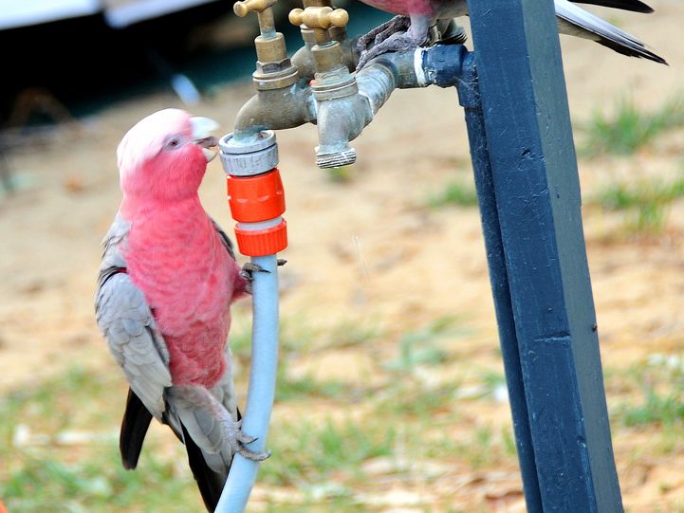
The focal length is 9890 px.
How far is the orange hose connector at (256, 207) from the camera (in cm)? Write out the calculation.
Endpoints: (252, 176), (266, 256)
Real size ≈ 5.1 cm
Size in pixels = sqrt((266 - 252)^2 + (256 - 176)^2) = 81 px
Depth = focal length * real size / size in pixels = 9890 * 5.1 / 81 = 622.7 cm
